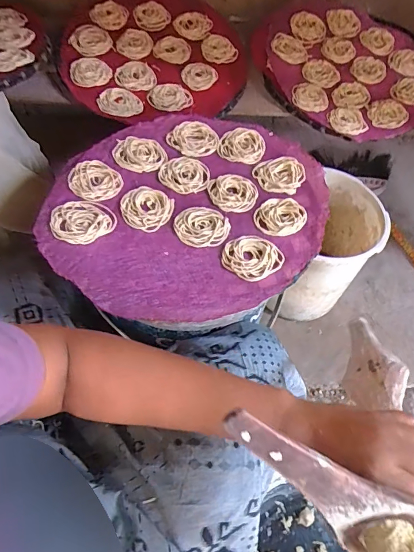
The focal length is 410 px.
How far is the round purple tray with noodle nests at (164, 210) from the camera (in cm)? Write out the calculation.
Opposite edges: (34, 222), (325, 222)
Real span ≈ 38.8 cm
Span in the image = 325 − 34 = 291 px
Distance = focal length × real span / span in the image = 410 × 38.8 / 291 = 54.7 cm
